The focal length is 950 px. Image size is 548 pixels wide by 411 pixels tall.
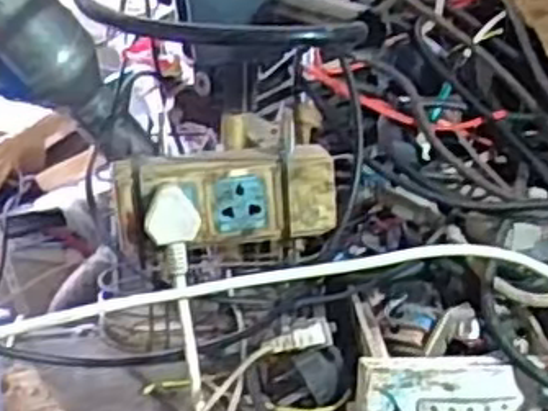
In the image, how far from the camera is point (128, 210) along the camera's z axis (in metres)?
0.59

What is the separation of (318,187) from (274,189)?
0.03 m

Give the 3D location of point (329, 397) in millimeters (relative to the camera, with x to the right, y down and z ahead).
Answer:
(35, 120, 594)

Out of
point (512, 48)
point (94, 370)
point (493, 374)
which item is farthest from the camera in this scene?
point (512, 48)

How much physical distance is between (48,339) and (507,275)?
0.32 metres

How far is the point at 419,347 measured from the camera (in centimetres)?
59.6

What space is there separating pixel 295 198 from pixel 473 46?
0.805ft

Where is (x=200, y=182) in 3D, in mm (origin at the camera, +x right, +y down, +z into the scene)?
(-44, -14, 587)

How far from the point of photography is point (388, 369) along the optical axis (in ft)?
1.87

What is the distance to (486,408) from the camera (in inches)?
22.67

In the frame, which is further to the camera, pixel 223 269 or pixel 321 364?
pixel 223 269

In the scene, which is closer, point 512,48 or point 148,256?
point 148,256

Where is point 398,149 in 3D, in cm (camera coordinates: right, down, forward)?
(8.7, -3.9, 66.1)

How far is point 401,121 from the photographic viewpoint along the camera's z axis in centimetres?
67.8

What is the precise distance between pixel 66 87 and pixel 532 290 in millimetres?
324

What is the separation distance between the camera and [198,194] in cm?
58.9

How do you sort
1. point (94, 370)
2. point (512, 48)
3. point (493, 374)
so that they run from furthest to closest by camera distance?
point (512, 48)
point (94, 370)
point (493, 374)

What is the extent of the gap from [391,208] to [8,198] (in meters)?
1.63

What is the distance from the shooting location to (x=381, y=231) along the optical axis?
0.69 metres

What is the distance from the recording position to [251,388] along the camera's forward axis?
0.59m

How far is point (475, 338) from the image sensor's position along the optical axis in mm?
607

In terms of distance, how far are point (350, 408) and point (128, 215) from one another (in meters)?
0.18

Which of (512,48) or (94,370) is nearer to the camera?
(94,370)
